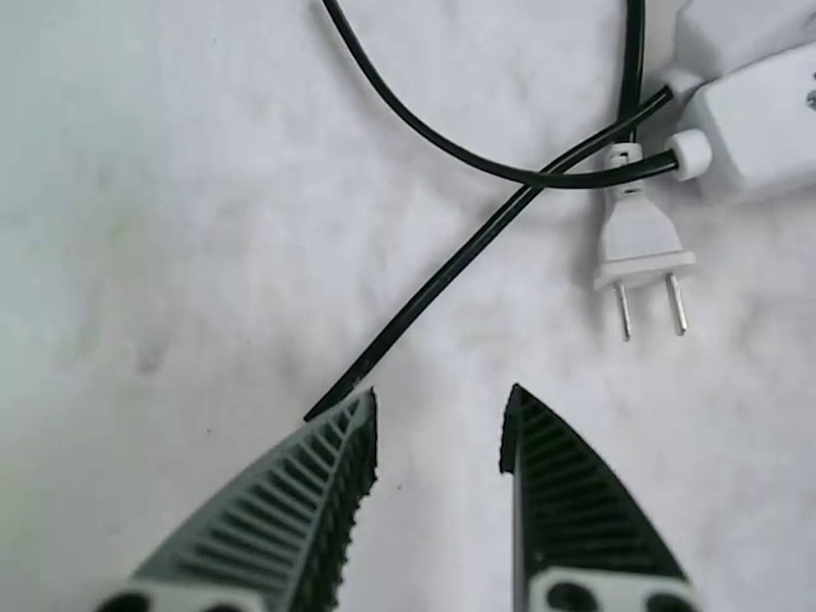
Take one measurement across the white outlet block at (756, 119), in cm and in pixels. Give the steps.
Actual size ~ 2.6 cm
Endpoints: (739, 69), (780, 191)
Size in pixels = sqrt((780 - 739)**2 + (191 - 69)**2) = 129 px
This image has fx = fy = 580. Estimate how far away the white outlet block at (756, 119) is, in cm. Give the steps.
Distance from the camera = focal length * actual size / size in pixels = 580 * 2.6 / 129 = 11.7 cm
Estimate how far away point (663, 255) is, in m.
0.13
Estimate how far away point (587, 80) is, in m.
0.14
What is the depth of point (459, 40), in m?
0.15
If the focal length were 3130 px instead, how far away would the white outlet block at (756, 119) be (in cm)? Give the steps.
Distance from the camera = focal length * actual size / size in pixels = 3130 * 2.6 / 129 = 63.1 cm
